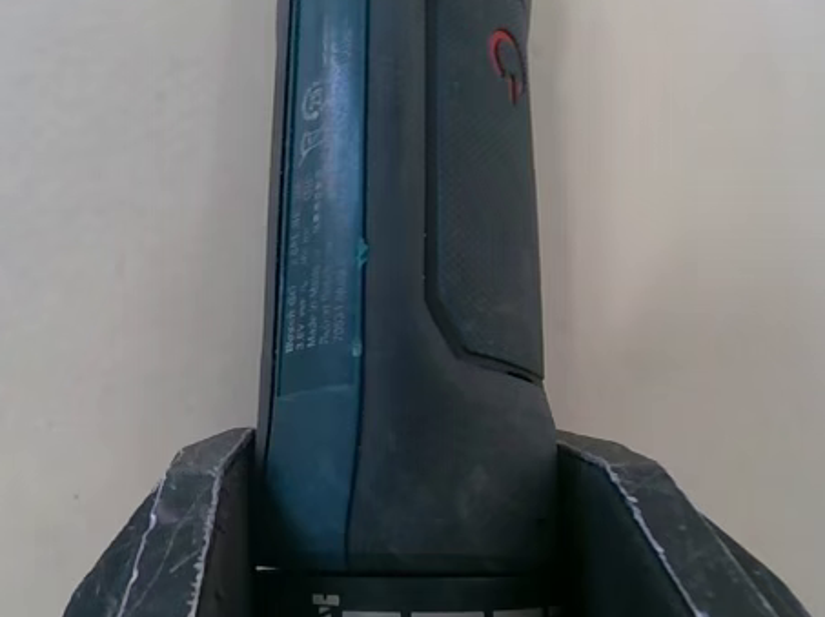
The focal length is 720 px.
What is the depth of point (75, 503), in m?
0.105
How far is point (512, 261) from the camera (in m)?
0.087
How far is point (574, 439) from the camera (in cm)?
8.9
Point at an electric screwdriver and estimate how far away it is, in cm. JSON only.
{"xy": [407, 528], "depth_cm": 7.4}
